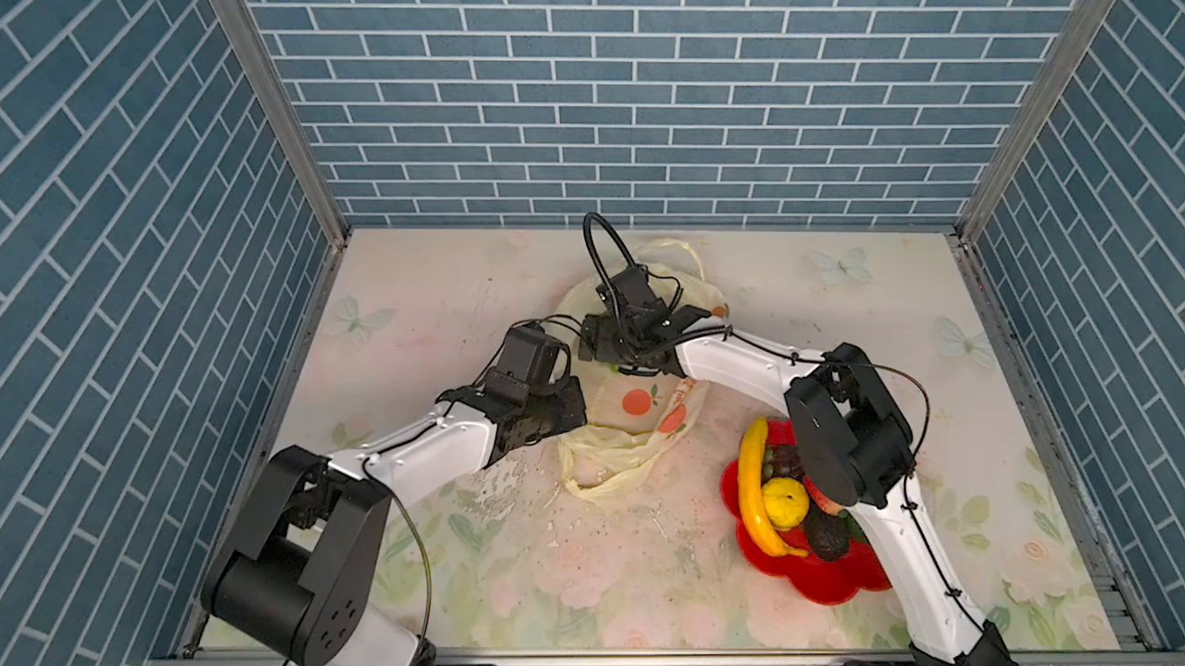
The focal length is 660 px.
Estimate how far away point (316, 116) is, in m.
1.080
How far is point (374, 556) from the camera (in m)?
0.474
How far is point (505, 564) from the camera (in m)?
0.854
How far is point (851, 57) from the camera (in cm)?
100.5
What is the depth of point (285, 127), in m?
1.064
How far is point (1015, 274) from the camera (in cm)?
114.1
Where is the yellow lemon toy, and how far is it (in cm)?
(786, 501), 84.4 cm
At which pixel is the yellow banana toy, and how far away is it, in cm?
(751, 455), 87.2 cm
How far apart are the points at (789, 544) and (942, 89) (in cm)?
73.0
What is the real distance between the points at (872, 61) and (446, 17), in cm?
63.6
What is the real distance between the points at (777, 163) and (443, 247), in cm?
62.1
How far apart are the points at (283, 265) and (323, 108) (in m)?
0.263
